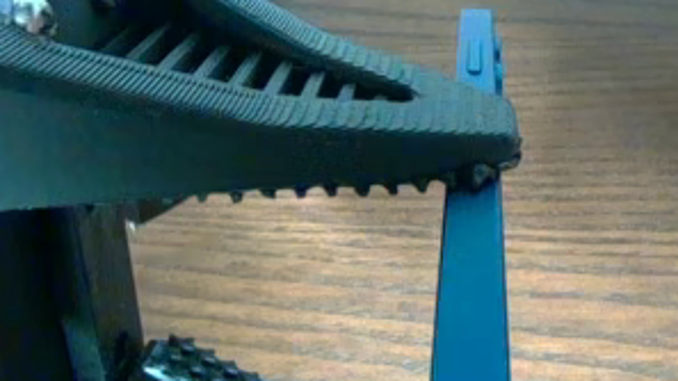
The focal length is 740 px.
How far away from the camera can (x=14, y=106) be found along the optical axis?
3.14 inches

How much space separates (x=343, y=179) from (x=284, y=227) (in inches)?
10.64

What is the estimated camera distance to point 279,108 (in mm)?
92

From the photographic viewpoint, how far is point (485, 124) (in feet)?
0.33

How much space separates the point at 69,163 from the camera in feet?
0.28

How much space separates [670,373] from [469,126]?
0.838 feet

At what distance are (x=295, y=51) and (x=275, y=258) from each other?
0.836 feet

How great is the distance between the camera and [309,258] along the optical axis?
13.95 inches

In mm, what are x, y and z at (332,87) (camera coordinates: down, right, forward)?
(-15, -1, 109)

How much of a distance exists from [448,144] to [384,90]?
0.050ft

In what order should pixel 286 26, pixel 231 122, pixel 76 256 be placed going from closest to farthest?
pixel 231 122 → pixel 286 26 → pixel 76 256

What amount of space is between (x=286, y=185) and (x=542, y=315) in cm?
25.6

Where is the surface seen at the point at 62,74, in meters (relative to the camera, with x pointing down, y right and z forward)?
(-0.012, -0.028, 0.081)

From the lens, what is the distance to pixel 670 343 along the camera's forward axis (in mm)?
306

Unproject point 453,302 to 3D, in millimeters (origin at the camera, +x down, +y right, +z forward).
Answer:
(14, 14, 90)

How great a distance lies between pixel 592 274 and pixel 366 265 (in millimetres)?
104

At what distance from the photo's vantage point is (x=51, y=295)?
0.14m

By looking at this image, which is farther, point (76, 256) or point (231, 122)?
point (76, 256)

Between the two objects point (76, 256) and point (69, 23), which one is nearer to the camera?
point (69, 23)

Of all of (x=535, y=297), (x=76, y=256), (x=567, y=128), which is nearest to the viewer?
(x=76, y=256)

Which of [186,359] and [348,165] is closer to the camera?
[348,165]

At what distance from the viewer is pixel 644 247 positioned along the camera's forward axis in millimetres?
321

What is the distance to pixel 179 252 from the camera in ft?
1.21
